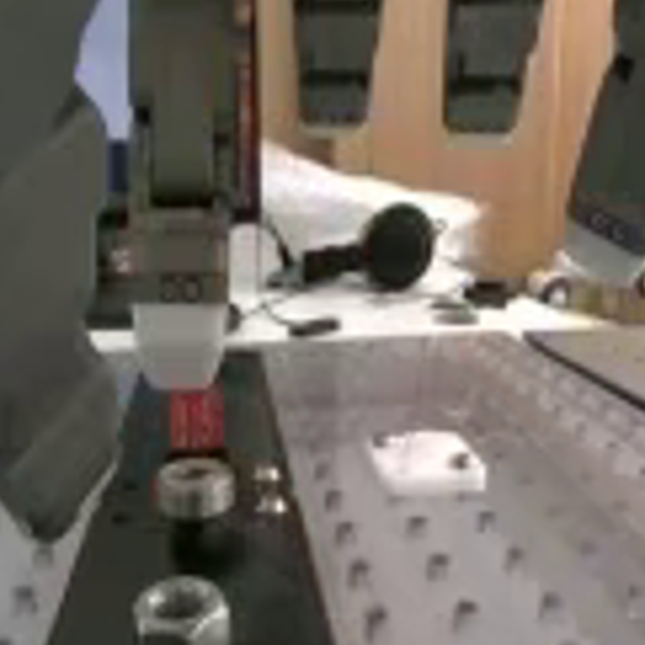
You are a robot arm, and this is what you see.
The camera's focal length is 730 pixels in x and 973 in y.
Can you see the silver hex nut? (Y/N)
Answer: Y
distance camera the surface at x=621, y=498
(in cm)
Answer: 26.5
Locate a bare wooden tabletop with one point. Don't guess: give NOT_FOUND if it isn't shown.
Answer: NOT_FOUND
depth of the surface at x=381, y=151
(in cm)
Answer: 269.5
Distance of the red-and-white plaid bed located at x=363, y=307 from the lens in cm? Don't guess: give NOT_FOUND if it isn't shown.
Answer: NOT_FOUND
